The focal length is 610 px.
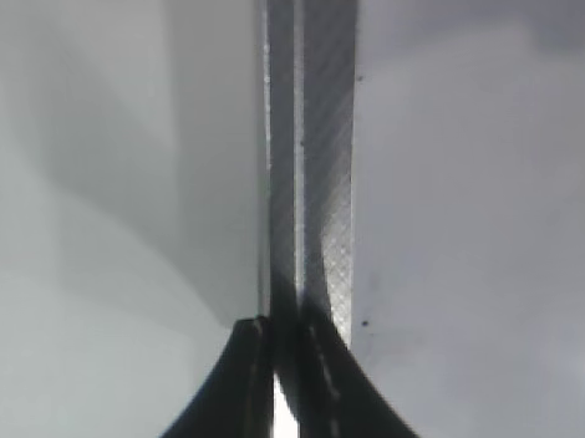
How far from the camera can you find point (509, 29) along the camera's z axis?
105 millimetres

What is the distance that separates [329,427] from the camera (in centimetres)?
8.1

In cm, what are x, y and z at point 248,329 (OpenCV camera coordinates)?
(-0.8, 2.0, 11.0)

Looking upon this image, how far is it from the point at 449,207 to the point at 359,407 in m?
0.05

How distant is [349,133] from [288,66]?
0.052ft

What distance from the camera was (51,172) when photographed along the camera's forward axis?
108 millimetres

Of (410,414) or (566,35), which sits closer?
(566,35)

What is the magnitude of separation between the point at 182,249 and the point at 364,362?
4.4 cm

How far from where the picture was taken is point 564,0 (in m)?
0.10

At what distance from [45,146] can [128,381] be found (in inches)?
1.99

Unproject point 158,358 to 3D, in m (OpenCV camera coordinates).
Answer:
(-0.027, 0.028, 0.124)

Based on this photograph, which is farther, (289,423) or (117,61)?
(289,423)

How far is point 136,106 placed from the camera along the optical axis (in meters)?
0.10

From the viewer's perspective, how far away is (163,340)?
0.12 m

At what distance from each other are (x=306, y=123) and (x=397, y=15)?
23 mm

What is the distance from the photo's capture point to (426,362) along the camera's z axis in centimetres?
12.8

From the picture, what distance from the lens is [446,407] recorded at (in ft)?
0.44

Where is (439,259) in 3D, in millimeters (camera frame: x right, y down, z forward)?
(28, 8, 120)

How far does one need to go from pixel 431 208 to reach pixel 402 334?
2.7cm

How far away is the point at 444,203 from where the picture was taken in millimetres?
116

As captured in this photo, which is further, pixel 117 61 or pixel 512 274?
pixel 512 274
